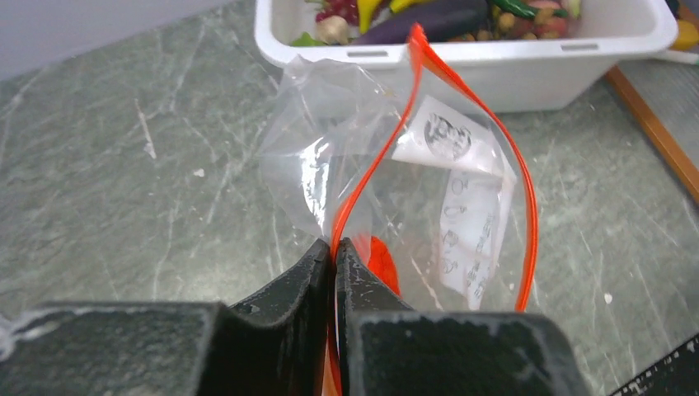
Q1. How far into the scene is the white label at column 470, row 214, counting from the camera? Reply in plain English.
A1. The camera is separated from the white label at column 470, row 214 by 6.8 inches.

Q2. How far into the scene is the surface at column 592, row 252, counting from the camera? Reply in plain English.
A2. The camera is separated from the surface at column 592, row 252 by 16.3 inches.

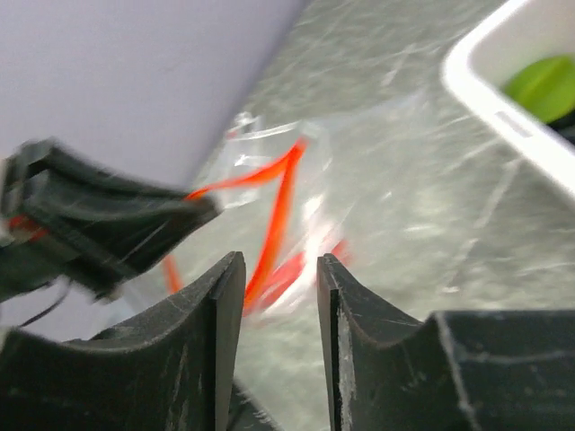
Q3. How far into the scene is the bag at column 329, row 171, counting from the camera? Reply in plain English.
A3. The camera is separated from the bag at column 329, row 171 by 23.0 inches.

Q4. How far into the scene is the surface at column 456, row 118, counting from the camera? Reply in plain English.
A4. The camera is separated from the surface at column 456, row 118 by 19.7 inches.

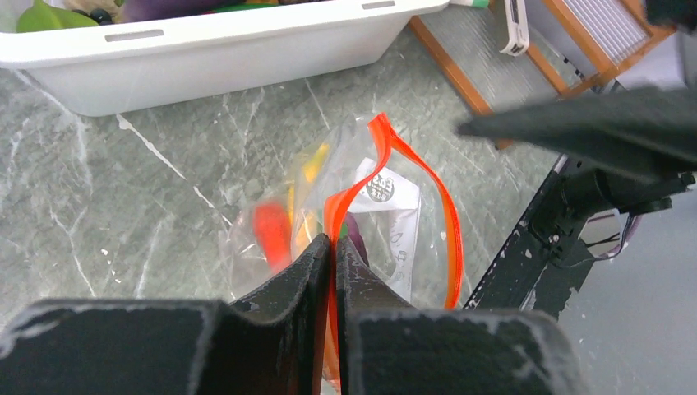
Q5. How far into the scene is the surface at column 666, row 243, counting from the camera? Reply in plain English.
A5. The camera is separated from the surface at column 666, row 243 by 22.2 inches.

Q6. How far into the scene is the surface at column 176, row 284, counting from the camera? Reply in plain English.
A6. The camera is separated from the surface at column 176, row 284 by 13.5 inches.

